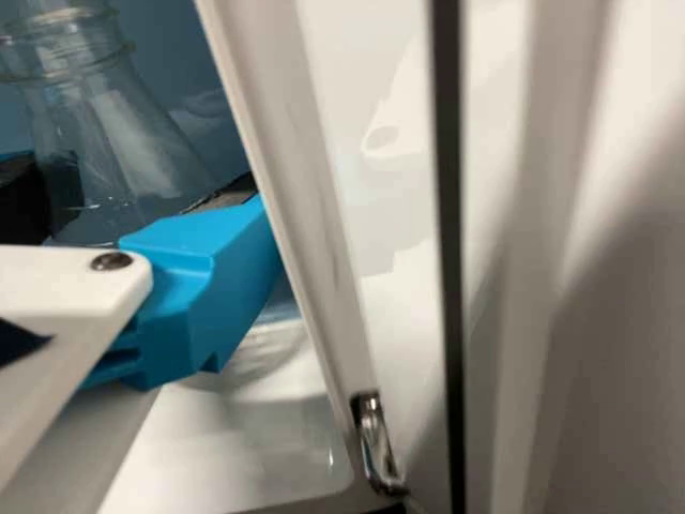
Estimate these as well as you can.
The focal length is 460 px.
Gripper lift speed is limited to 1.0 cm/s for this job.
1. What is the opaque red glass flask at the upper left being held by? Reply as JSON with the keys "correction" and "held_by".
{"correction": "The flask is clear and colourless, not opaque red", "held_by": "a gripper"}
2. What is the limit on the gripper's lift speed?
1.0 cm/s
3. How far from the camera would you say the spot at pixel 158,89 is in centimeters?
26.2
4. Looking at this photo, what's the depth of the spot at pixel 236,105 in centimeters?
7.7
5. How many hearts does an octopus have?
Three hearts
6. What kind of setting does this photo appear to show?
Inside a lab chamber or cabinet
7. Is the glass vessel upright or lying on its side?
The glass vessel is roughly upright, with its neck at the top.
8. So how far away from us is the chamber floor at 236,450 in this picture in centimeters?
17.8
